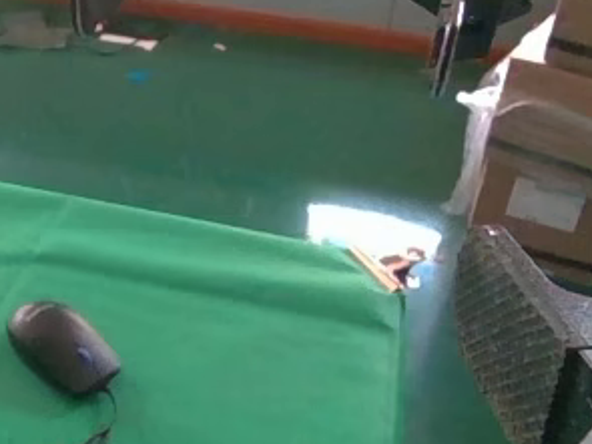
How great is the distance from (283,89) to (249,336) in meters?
2.039

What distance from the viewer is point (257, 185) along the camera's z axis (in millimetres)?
2255

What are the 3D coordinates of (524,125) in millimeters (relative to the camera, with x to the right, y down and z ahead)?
(450, -196, 1888)

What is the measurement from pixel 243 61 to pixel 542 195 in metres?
1.221

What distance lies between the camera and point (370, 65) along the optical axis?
2.960 metres

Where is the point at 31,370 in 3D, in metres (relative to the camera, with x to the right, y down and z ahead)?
(-0.209, 0.118, 0.669)

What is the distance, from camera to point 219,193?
7.199 feet

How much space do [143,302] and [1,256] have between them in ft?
0.473

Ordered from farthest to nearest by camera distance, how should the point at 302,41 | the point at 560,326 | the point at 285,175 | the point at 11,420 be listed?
1. the point at 302,41
2. the point at 285,175
3. the point at 11,420
4. the point at 560,326

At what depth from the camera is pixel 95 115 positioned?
2421 mm

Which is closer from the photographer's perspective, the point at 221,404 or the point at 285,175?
the point at 221,404

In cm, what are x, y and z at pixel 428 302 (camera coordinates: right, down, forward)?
(26.8, 17.0, 194.2)

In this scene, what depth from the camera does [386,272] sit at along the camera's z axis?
33.66 inches

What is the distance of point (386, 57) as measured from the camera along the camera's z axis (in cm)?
304.1

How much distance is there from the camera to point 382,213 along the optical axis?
2.215m

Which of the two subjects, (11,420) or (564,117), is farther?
(564,117)

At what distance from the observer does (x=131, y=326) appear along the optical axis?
2.409ft

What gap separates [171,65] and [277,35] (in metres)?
0.487

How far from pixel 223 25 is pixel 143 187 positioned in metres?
1.126

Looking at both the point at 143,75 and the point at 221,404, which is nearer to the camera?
the point at 221,404

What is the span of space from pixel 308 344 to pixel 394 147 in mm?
1801

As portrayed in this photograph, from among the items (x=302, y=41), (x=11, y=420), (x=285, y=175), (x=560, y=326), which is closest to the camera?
(x=560, y=326)

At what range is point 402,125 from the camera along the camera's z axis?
262.6cm
